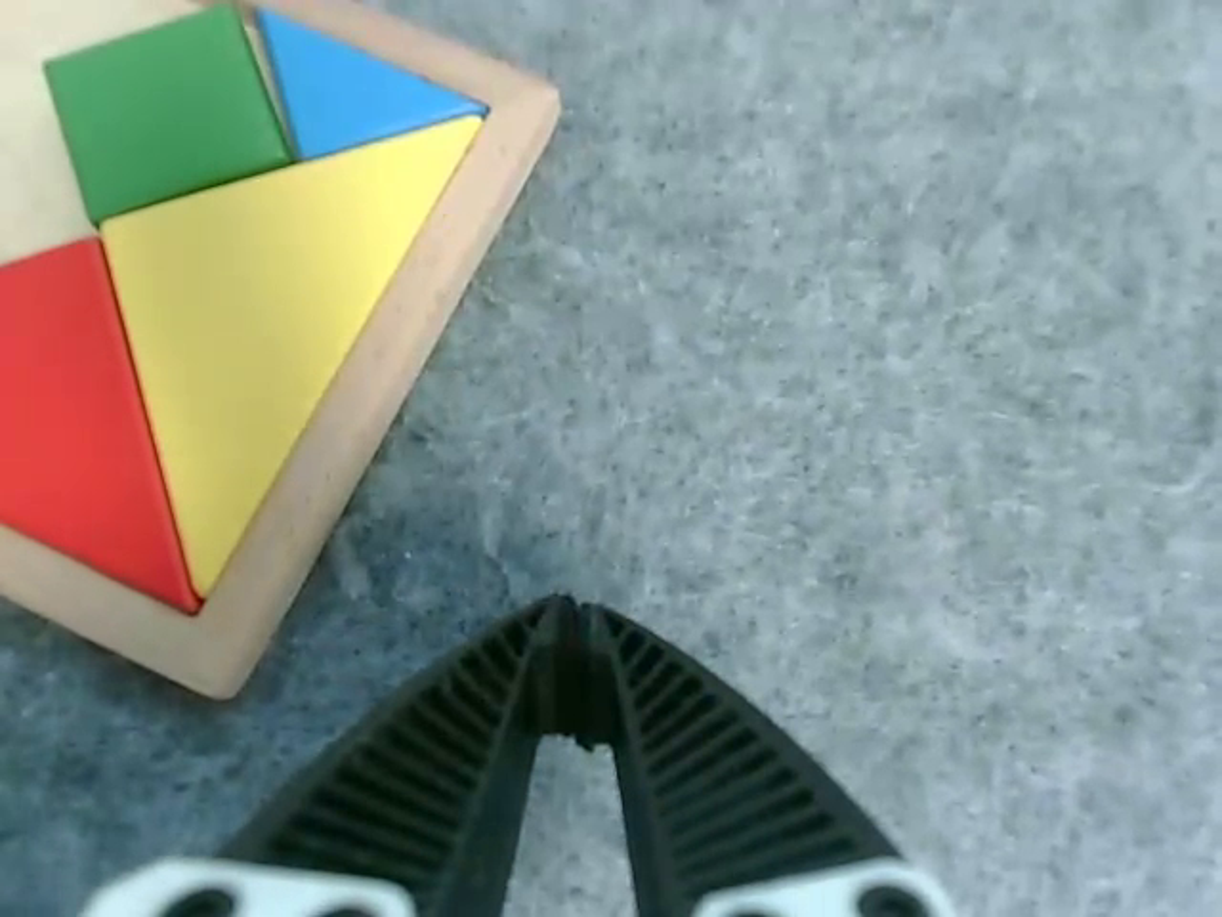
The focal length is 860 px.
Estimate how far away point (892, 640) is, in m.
0.14
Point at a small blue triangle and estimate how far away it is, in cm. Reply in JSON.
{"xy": [346, 100], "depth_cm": 15.4}
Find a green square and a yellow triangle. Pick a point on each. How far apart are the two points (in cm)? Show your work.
Green square: pixel (167, 113), depth ≈ 15.1 cm
Yellow triangle: pixel (249, 281), depth ≈ 14.4 cm
Difference in the image plane ≈ 3.6 cm
Depth difference = 15.1 - 14.4 = 0.7 cm
Distance = sqrt(difference in the image plane^2 + depth difference^2) = sqrt(3.6^2 + 0.7^2) = 3.7 cm
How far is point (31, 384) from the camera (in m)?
0.14
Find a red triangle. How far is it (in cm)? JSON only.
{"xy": [83, 491], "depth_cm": 13.5}
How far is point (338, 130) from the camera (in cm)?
15.2
